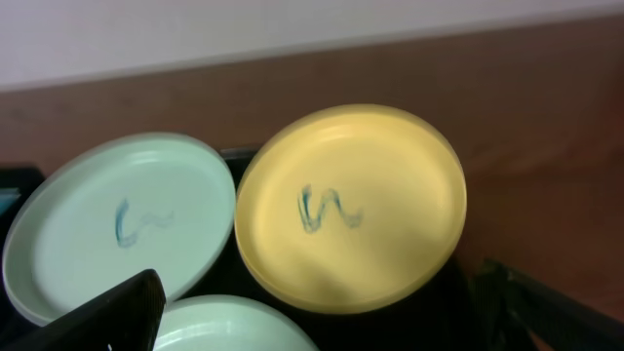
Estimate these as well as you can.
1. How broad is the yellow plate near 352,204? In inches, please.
approximately 6.9 in
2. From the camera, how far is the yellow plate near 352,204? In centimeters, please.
approximately 26.5 cm
